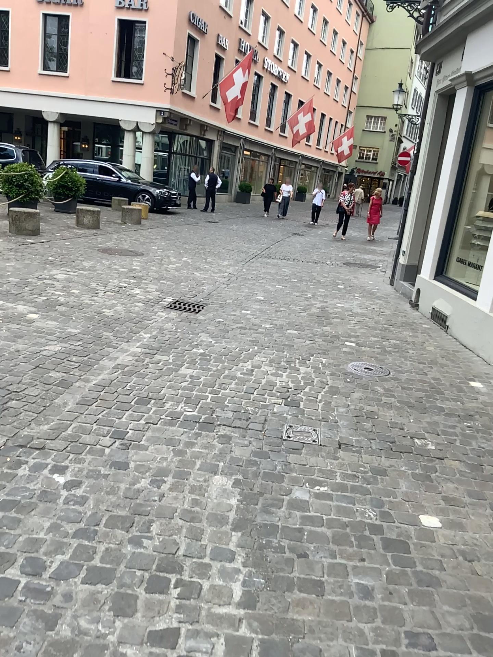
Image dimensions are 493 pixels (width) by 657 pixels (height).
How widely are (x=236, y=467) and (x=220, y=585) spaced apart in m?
0.82

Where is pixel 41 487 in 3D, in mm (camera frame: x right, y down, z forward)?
(-860, 700, 2293)

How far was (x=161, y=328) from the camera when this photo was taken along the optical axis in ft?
16.2

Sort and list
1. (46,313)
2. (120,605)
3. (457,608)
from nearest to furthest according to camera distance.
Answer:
1. (120,605)
2. (457,608)
3. (46,313)

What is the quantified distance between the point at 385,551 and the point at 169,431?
1.30 metres

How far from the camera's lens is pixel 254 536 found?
2.13 m

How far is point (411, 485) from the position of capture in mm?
2631

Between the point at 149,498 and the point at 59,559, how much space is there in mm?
489

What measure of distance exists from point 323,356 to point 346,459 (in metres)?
1.81

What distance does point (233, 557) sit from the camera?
1993 mm

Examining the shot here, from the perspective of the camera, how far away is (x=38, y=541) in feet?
6.42

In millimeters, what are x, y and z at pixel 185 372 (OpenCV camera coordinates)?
(-433, 363, 3893)

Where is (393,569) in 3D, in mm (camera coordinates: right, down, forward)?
(543, 916, 2010)

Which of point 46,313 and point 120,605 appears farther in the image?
point 46,313

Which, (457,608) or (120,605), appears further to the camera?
(457,608)

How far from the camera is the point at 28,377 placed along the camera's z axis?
11.3 ft

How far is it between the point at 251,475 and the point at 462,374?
2.61 metres

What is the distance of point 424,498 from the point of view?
2.53 meters

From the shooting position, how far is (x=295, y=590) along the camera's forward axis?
1.86 metres

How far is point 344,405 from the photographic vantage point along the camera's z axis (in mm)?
3572

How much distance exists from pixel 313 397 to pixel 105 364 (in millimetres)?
1476

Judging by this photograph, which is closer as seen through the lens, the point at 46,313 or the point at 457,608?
the point at 457,608

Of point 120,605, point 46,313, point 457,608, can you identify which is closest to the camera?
point 120,605
